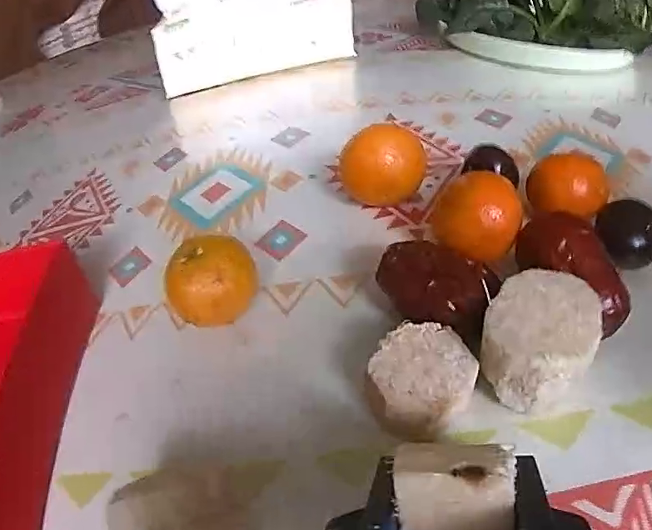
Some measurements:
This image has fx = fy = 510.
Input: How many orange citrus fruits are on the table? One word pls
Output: Four
Input: What's the distance from my viewpoint to point (534, 400)? (Unit: meters) No need to be exact.
Output: 0.13 m
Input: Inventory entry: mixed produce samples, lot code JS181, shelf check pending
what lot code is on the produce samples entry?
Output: The lot code is JS181.
Input: The pale cut chunk seen at (454, 516) vs point (557, 177): is the first one farther from the camera? Reply YES or NO.
Output: NO
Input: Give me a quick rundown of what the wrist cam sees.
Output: A table with a colorful geometric-patterned cover has small orange citrus fruits, wrinkled dark red dates, dark round fruits and pale cut chunks on it, mostly grouped on the right. Part of a red object shows at the left edge and a white box-like item sits at the back. The black gripper is at the bottom edge with a pale piece between its jaws.
Input: farther from camera: point (211, 200) than point (326, 472)? Reply YES or NO.
Output: YES
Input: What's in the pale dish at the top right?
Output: It's a bunch of leafy greens.
Input: Does the camera see point (552, 127) at a greater distance than point (565, 13)? Reply YES or NO.
Output: NO
